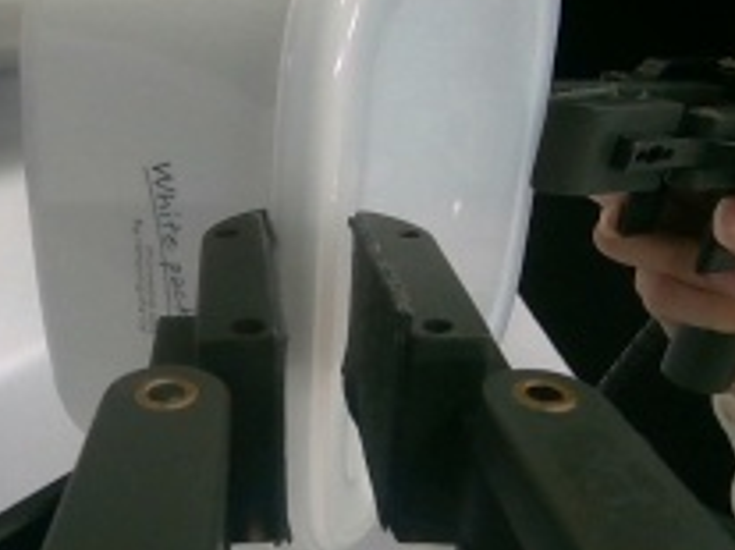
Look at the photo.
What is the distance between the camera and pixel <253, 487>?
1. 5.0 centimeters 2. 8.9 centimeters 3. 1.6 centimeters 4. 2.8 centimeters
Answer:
2
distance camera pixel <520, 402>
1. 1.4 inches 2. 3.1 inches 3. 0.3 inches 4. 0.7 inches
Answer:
2
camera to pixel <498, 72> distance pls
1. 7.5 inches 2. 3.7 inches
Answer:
1
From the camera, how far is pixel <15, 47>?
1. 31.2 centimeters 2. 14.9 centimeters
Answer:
1
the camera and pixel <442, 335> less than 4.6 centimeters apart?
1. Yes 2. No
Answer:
2
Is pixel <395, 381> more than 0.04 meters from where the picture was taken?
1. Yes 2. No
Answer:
1
